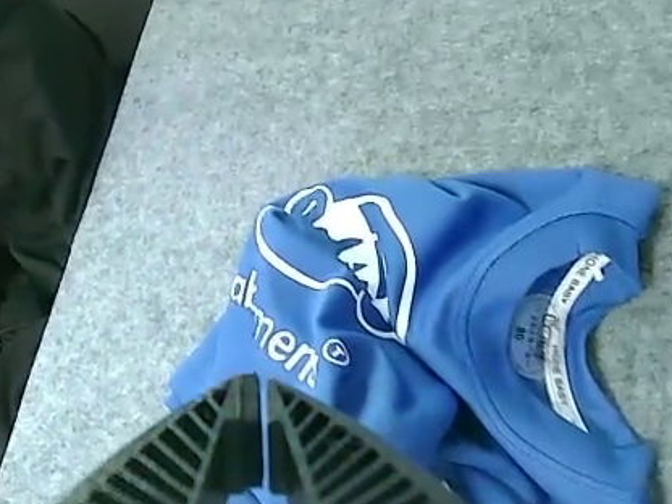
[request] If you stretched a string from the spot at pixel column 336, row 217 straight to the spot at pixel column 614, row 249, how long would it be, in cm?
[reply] The distance is about 13.2 cm.
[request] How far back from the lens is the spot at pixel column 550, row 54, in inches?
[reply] The spot at pixel column 550, row 54 sits about 15.4 in away.
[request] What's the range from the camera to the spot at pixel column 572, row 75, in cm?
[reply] The depth is 38.2 cm.
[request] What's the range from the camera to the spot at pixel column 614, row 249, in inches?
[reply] 12.5 in from the camera.
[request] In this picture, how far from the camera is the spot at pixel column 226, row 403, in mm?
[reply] 125 mm or so.
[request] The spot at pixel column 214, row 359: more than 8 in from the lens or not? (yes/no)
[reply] yes
